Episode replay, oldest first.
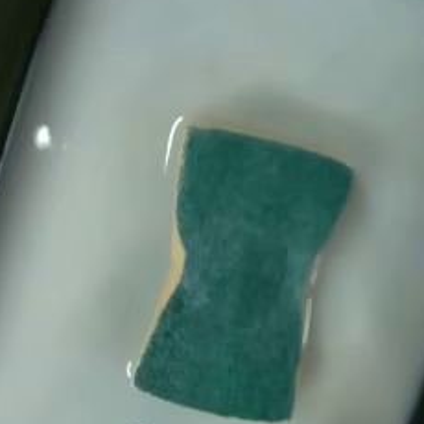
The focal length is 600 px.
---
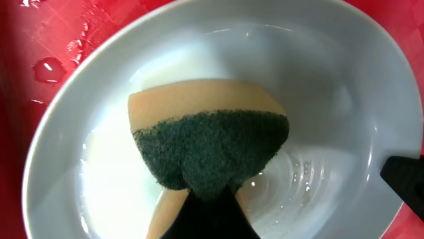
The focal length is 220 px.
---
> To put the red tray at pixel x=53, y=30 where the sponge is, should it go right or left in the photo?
right
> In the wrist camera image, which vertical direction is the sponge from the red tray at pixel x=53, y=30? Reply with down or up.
down
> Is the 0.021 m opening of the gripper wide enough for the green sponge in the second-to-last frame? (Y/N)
N
